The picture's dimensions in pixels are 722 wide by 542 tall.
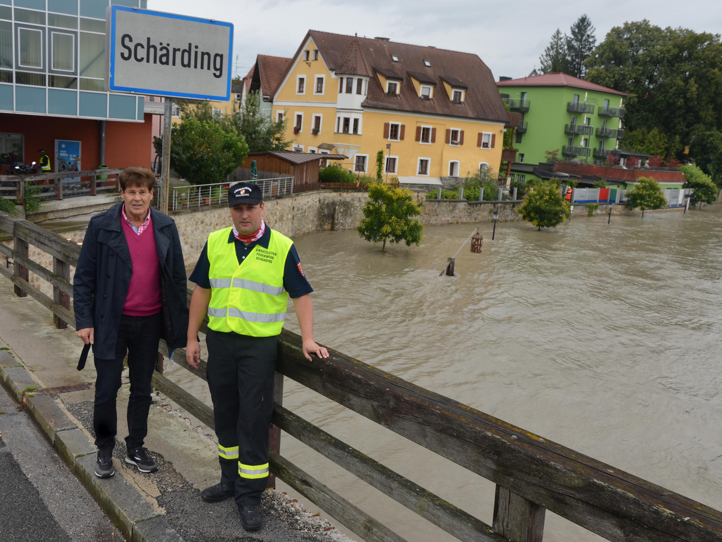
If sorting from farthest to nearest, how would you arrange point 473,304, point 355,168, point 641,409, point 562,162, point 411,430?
point 562,162 > point 355,168 > point 473,304 > point 641,409 > point 411,430

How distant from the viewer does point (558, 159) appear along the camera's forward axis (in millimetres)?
62256

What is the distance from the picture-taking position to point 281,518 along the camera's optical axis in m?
3.37

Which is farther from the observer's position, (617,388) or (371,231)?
(371,231)

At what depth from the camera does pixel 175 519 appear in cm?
328

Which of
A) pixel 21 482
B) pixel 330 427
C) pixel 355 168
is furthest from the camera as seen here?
pixel 355 168

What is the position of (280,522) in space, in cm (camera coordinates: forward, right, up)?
(333, -42, -130)

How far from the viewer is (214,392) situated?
11.1ft

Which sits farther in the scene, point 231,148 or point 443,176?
point 443,176

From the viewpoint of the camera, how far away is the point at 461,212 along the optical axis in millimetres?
42936

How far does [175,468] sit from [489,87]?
5113 cm

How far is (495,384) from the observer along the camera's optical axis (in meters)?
15.6

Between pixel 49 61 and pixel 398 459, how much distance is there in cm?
1769

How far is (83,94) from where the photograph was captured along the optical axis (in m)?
21.5

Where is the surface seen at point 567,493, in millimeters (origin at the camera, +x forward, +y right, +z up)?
(2234, 717, -770)

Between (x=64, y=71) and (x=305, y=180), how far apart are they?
1448cm

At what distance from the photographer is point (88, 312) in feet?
11.9

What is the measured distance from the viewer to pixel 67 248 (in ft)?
18.8

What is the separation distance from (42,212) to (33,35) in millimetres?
6840

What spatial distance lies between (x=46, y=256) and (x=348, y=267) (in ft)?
46.3

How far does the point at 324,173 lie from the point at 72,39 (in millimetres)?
17664

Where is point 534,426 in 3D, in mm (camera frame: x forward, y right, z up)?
(13330, 3595, -3215)
